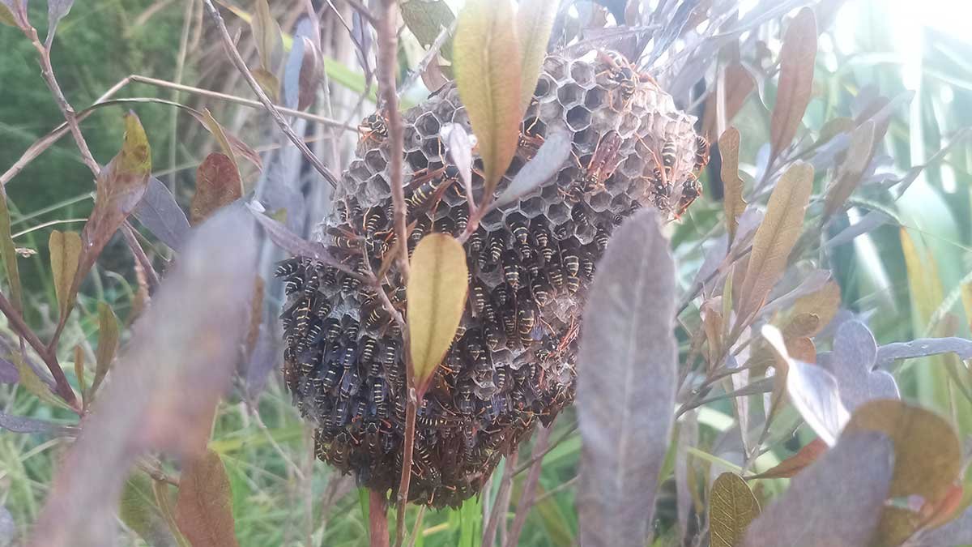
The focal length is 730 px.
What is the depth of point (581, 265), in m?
0.213
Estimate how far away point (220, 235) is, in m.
0.100
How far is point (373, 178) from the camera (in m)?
0.214
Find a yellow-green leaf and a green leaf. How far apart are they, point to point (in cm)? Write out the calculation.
Yellow-green leaf: at (776, 238), depth ≈ 18.9 cm
Green leaf: at (117, 193), depth ≈ 17.9 cm
Offset across the image ≈ 16.6 cm
Depth offset = 18.9 - 17.9 = 1.0 cm
Straight-line distance = sqrt(offset across the image^2 + depth offset^2) = sqrt(16.6^2 + 1.0^2) = 16.6 cm
